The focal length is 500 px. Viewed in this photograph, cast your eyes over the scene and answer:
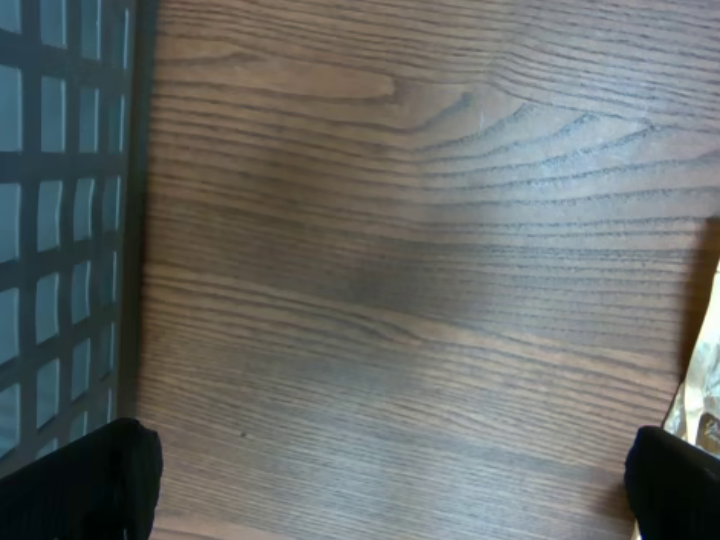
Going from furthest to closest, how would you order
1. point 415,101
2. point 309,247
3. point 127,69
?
point 309,247
point 415,101
point 127,69

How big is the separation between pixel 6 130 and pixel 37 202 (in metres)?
0.028

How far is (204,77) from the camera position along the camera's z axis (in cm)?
27.1

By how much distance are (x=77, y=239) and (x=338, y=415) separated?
16.9cm

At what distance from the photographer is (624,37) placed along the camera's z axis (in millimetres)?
237

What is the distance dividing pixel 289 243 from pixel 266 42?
10.7 centimetres

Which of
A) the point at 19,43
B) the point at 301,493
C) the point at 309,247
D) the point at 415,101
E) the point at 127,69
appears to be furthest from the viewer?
the point at 301,493

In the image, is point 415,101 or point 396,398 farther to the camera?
point 396,398

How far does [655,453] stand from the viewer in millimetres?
83

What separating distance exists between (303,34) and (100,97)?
105 millimetres

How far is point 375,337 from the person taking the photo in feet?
0.939

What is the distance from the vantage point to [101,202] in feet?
0.745

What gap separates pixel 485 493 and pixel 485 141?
8.13 inches

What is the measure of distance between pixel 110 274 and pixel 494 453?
23.1 cm

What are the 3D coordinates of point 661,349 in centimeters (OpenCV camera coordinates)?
(16.6, 4.4, 26.4)

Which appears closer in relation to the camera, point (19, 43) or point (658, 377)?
point (19, 43)

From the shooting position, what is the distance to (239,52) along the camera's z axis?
0.266m

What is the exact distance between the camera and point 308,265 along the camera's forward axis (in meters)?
0.283

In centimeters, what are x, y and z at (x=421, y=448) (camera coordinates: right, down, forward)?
(3.7, 10.8, 29.6)

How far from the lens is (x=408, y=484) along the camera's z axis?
0.990 ft

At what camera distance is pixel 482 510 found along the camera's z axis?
298 millimetres

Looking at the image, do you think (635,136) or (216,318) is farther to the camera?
(216,318)

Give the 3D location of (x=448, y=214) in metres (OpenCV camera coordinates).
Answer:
(0.048, -0.030, 0.267)
